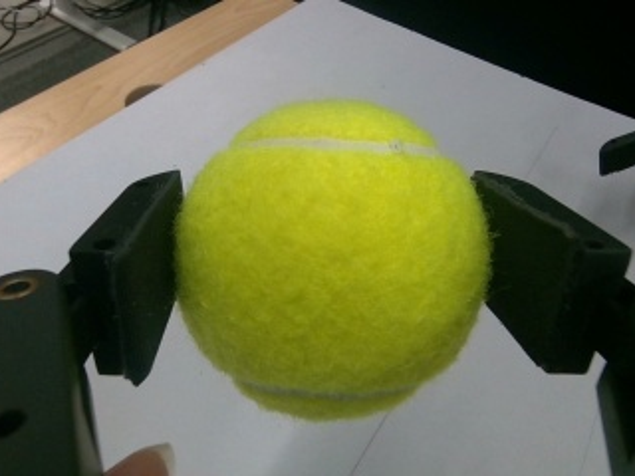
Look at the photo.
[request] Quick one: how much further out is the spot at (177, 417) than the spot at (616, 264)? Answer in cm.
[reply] 13.9 cm
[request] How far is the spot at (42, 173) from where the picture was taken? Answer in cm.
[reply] 30.5 cm
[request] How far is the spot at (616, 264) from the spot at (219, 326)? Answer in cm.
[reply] 6.7 cm
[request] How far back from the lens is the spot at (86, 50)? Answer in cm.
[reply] 164.9 cm
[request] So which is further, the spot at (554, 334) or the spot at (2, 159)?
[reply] The spot at (2, 159)
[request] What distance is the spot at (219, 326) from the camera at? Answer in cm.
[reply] 6.7 cm
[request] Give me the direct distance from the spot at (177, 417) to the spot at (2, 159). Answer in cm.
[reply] 27.6 cm
